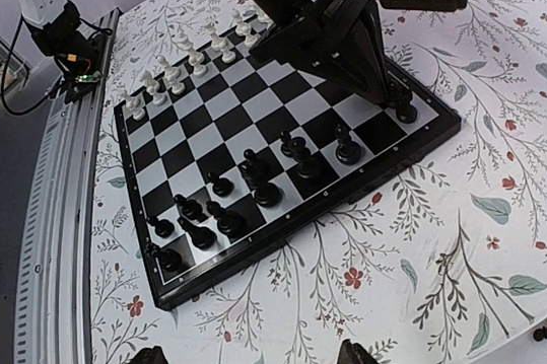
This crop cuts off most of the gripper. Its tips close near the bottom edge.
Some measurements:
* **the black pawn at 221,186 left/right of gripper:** left
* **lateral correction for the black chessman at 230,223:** left
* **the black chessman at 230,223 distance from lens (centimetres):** 26
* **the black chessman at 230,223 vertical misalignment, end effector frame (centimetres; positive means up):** -5
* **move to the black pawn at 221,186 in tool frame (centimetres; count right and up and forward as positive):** -2, -3, 19
